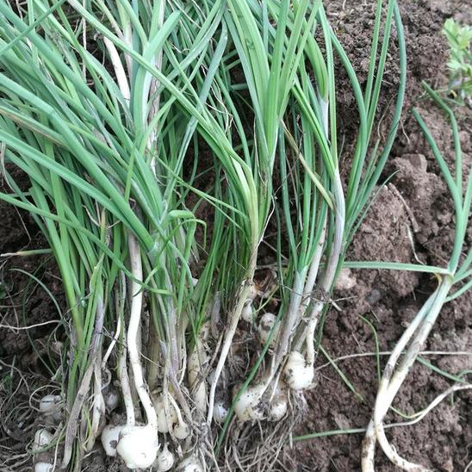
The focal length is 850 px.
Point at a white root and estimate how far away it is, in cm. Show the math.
Pixel: (130, 433)
Opposite edges: (133, 235), (139, 468)
Apparent span = √((139 − 133)² + (468 − 235)²) = 233 px
Actual span ≈ 8.4 cm
Distance from the camera = focal length × actual span / apparent span = 850 × 8.4 / 233 = 30.6 cm
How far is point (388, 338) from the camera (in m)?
0.373
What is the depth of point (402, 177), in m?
0.384
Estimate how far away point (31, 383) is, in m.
0.346
